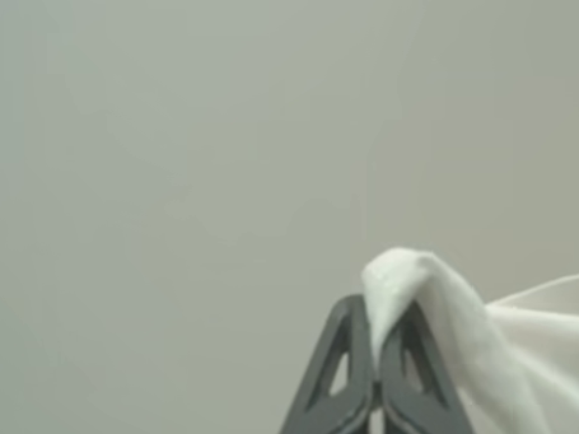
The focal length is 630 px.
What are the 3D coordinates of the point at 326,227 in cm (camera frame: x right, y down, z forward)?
(3.1, 0.9, 50.7)

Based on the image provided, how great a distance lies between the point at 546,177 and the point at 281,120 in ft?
0.735

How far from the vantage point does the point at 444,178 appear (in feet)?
1.654

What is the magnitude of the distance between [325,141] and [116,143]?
160mm

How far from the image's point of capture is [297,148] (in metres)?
0.495

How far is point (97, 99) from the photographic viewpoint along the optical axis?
49.1cm

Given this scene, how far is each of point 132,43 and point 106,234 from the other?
146mm

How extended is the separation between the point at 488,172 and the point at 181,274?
0.264 meters

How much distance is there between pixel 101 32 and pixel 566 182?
1.267 feet

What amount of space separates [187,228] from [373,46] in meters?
0.202

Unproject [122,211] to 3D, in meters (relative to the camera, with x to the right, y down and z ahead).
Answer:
(-0.129, -0.003, 0.501)

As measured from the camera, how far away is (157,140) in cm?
49.4

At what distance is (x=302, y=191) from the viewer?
50.2cm

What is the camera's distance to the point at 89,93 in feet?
1.609

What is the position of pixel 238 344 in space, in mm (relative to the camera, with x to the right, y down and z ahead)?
(-42, 106, 515)

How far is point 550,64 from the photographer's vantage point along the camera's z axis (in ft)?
1.623

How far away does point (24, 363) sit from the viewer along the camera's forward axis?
0.511 m

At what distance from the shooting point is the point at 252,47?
0.478m
